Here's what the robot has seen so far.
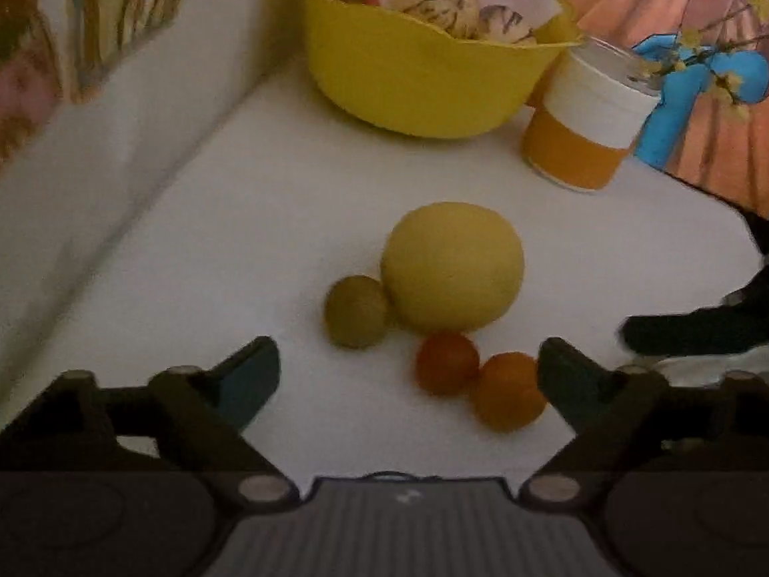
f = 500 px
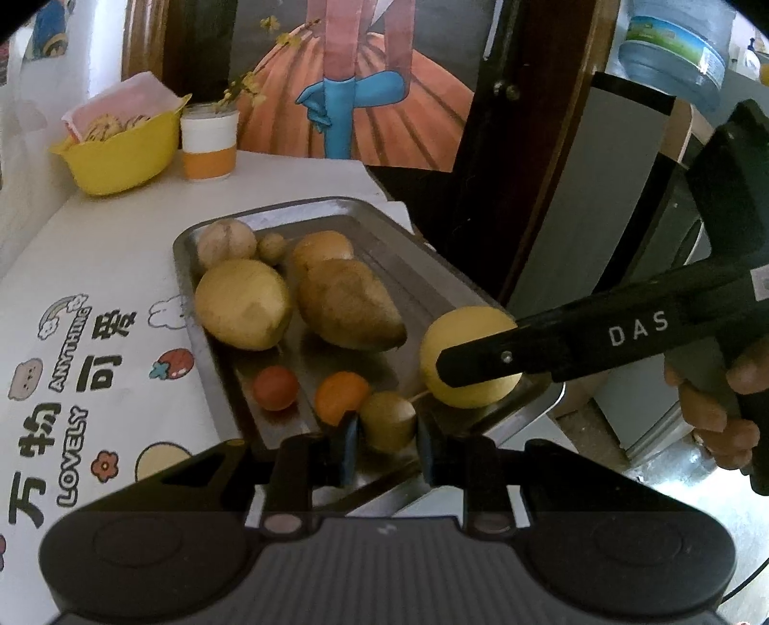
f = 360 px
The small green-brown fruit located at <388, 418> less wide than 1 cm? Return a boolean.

False

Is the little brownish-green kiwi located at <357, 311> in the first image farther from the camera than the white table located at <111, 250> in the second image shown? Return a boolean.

False

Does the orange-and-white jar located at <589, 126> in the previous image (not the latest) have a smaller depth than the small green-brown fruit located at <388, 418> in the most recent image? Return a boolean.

False

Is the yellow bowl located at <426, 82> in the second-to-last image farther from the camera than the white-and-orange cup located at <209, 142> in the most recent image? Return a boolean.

False

